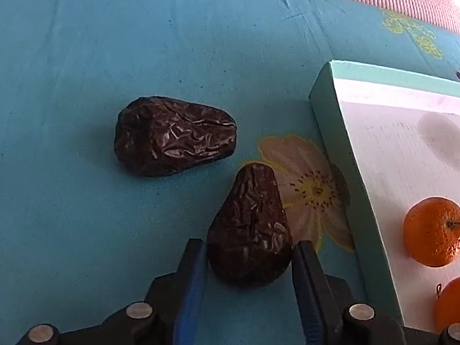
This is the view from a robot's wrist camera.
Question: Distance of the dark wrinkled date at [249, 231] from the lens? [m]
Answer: The depth is 0.117 meters.

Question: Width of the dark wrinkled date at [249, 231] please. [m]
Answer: Maybe 0.031 meters.

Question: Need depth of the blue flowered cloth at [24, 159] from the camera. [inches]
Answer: Looks like 5.2 inches.

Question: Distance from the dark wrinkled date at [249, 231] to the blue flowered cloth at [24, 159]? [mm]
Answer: My estimate is 112 millimeters.

